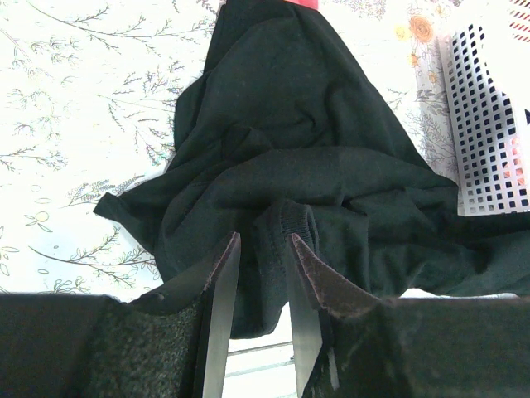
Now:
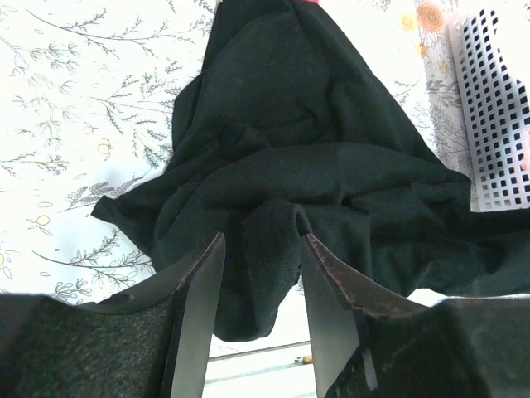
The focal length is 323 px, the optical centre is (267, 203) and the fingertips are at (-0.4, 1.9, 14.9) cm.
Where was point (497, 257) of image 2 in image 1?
[484, 259]
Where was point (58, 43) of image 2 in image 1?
[59, 37]
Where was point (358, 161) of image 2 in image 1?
[357, 165]
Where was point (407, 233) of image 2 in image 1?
[401, 235]
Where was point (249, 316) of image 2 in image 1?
[256, 313]
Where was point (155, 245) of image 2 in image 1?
[161, 243]
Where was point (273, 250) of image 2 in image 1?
[285, 249]
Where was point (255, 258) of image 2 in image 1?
[266, 256]
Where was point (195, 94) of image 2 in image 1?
[199, 95]
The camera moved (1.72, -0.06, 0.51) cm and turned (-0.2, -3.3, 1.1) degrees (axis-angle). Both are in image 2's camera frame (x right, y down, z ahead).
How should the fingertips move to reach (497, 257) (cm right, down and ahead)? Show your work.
In image 1: (484, 259)
Lens distortion: small
With the camera's turn undone = (484, 259) rotated by (0.2, 3.3, -1.1) degrees = (513, 256)
Disparity in x = 513 - 497 = 16 px
Pixels from centre = 513 - 267 = 246 px
Depth = (focal length * move right - pixels from centre * move ahead) / disparity = (323 * 1.72 - 246 * 0.51) / 16 = (555.56 - 125.46) / 16 = 430.1 / 16 = 26.9 cm
Right of the camera ~ 19.5 cm
Down from the camera ~ 4.6 cm
Offset = (right, down, depth) - fingertips = (19.5, 4.6, 26.9) - (-0.4, 1.9, 14.9) = (19.9, 2.7, 12.0) cm
Between the fingers? no
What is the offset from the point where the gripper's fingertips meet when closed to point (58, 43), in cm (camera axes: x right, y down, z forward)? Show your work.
In image 1: (59, 37)
Lens distortion: small
With the camera's turn undone = (59, 37) rotated by (0.2, 3.3, -1.1) degrees = (81, 45)
Disparity in x = 81 - 58 = 23 px
Pixels from centre = 81 - 267 = -186 px
Depth = (focal length * move right - pixels from centre * move ahead) / disparity = (323 * 1.72 - (-186) * 0.51) / 23 = (555.56 - (-94.86)) / 23 = 650.42 / 23 = 28.3 cm
Right of the camera ~ -18.6 cm
Down from the camera ~ -14.2 cm
Offset = (right, down, depth) - fingertips = (-18.6, -14.2, 28.3) - (-0.4, 1.9, 14.9) = (-18.2, -16.1, 13.4) cm
Between the fingers? no
